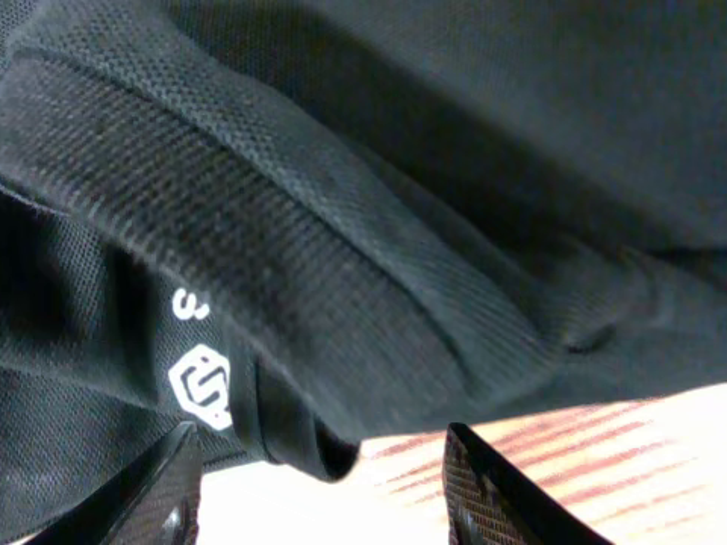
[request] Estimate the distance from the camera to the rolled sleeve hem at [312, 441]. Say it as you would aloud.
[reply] Ninety-three millimetres.
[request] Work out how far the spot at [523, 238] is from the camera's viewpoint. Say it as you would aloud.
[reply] One hundred seven millimetres.
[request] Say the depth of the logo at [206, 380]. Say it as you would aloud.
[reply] One hundred two millimetres.
